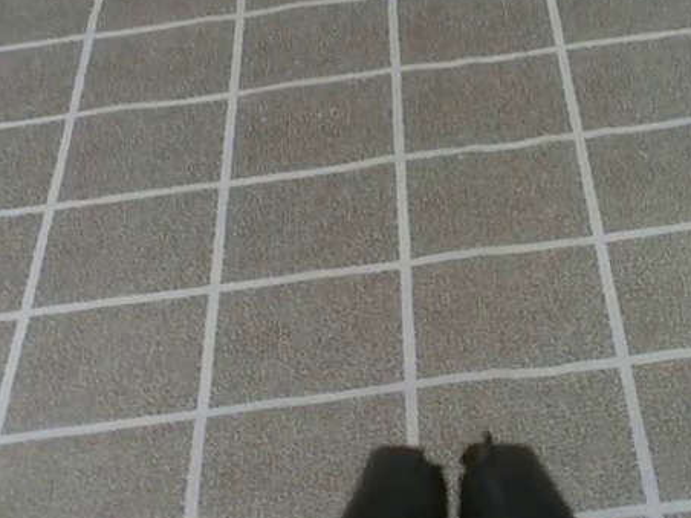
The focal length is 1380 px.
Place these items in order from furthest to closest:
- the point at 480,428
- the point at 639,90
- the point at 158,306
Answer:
the point at 639,90
the point at 158,306
the point at 480,428

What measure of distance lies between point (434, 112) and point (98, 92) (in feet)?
0.34

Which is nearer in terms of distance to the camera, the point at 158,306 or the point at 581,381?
the point at 581,381

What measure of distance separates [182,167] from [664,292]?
5.41 inches

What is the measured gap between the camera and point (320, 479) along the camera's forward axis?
29.5 centimetres

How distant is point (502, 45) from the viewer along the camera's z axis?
1.292 feet

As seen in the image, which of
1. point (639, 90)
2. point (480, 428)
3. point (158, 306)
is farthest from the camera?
point (639, 90)

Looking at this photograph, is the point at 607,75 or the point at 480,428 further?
the point at 607,75

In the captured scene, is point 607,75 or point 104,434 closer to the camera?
point 104,434

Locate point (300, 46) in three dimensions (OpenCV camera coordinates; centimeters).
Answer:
(-1.3, -6.3, 40.9)

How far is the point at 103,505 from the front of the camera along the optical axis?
0.30 meters

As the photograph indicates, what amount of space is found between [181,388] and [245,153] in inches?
3.26

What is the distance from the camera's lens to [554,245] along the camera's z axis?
0.33 meters

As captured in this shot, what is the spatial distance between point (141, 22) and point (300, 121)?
79 millimetres

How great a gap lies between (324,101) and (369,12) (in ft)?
0.14

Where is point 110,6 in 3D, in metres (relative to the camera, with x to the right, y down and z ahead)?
(-0.075, -0.081, 0.443)

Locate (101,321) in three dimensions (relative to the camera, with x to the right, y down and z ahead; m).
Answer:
(-0.059, 0.015, 0.341)

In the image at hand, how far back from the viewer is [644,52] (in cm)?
38.1

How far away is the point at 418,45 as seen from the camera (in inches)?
15.75

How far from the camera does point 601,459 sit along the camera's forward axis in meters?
0.29

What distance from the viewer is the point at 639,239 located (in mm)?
329

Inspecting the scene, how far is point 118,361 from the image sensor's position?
33.0 centimetres

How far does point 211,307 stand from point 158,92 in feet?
0.30
